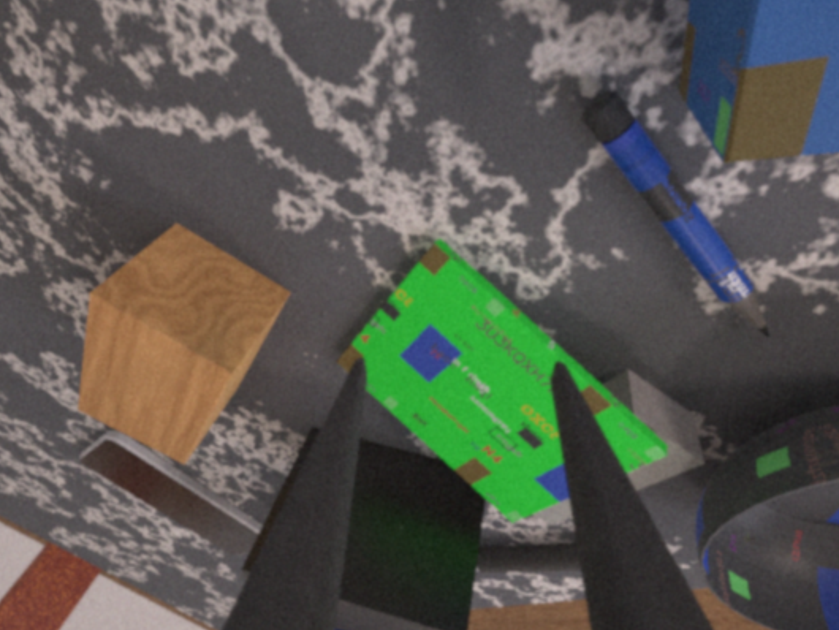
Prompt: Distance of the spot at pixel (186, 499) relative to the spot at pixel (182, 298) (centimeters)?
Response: 26.1 cm.

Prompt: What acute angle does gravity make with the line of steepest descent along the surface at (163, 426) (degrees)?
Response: 90 degrees.

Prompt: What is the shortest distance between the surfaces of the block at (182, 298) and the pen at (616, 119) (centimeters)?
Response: 13.8 cm.

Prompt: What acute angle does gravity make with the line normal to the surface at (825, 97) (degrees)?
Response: 0 degrees.

